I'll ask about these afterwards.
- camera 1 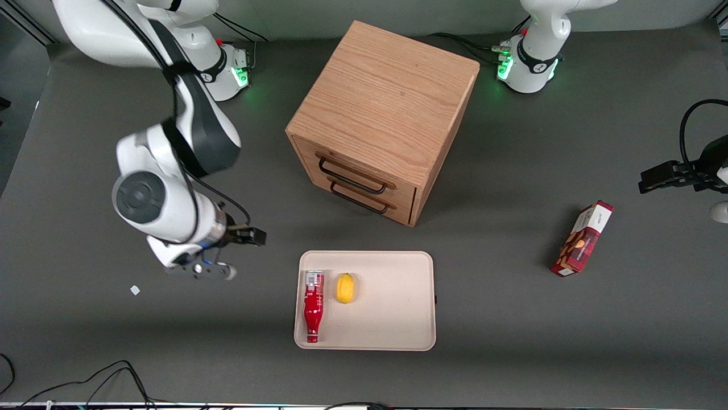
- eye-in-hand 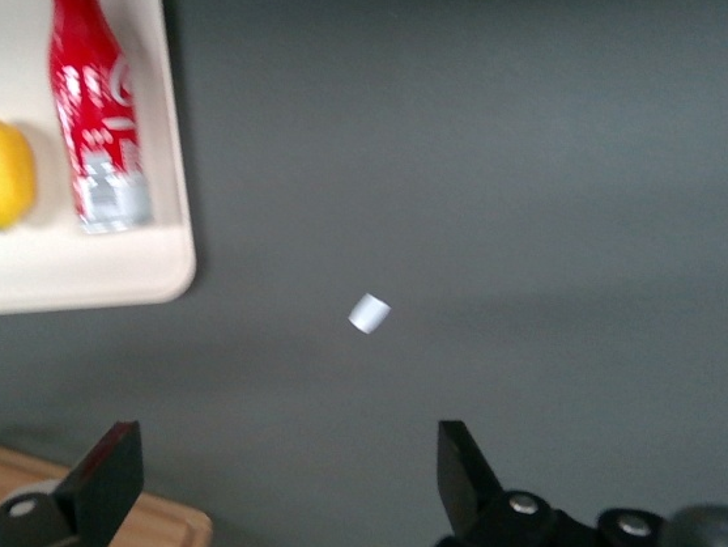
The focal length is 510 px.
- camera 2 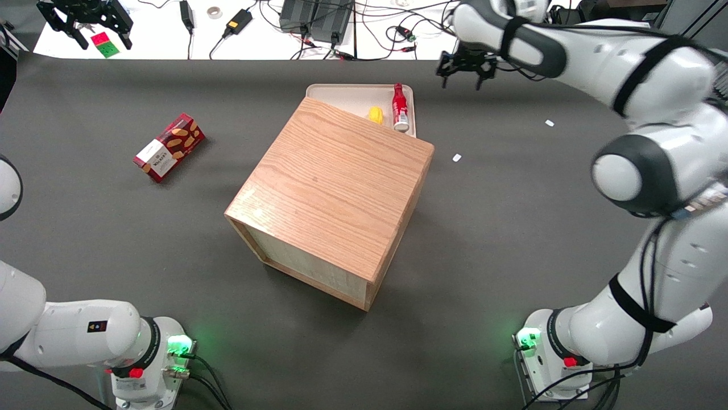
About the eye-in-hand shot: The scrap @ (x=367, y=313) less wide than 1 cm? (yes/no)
no
